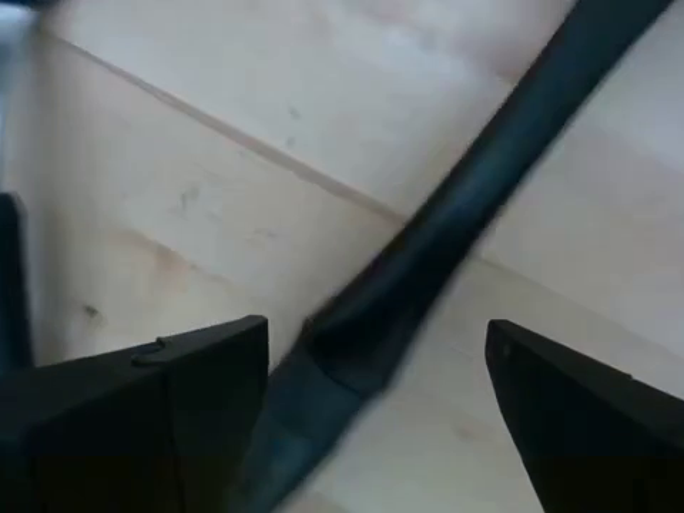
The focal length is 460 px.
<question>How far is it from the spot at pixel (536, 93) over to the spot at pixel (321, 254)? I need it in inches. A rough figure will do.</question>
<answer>~3 in</answer>
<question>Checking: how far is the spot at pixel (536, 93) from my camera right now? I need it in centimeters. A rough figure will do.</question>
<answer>~12 cm</answer>
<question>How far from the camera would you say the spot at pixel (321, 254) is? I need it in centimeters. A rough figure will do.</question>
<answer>~14 cm</answer>
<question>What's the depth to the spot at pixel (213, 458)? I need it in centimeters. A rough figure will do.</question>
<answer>~7 cm</answer>
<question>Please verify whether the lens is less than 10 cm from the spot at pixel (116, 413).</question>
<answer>yes</answer>
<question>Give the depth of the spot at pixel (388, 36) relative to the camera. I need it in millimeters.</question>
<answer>~128 mm</answer>
